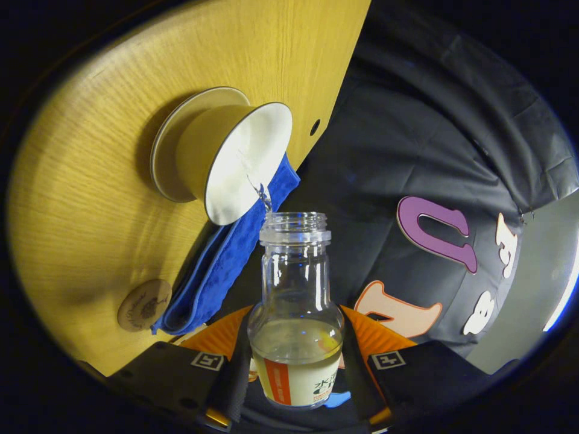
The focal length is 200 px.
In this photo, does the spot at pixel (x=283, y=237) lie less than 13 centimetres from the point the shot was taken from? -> Yes.
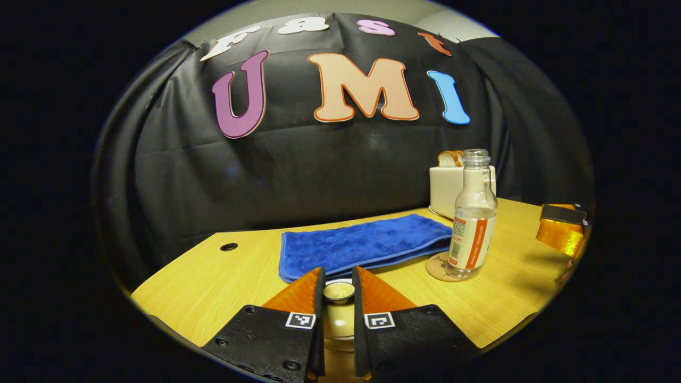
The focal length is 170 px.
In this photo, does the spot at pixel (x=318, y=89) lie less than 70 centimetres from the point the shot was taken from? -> Yes.
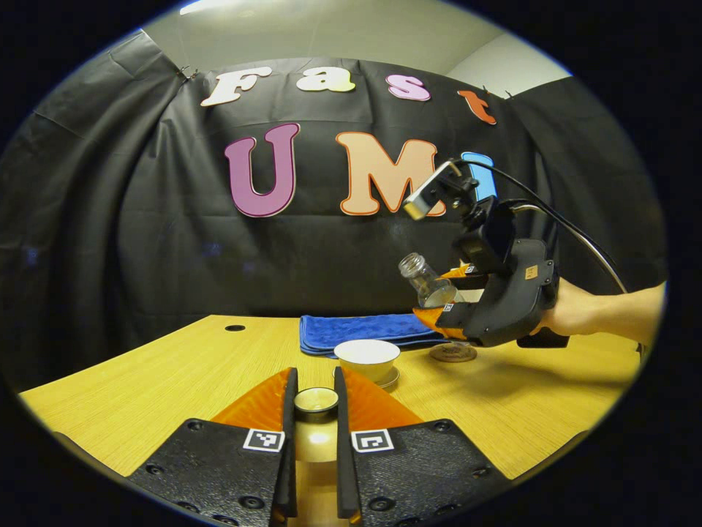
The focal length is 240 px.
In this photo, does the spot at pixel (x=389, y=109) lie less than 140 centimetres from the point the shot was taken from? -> Yes.
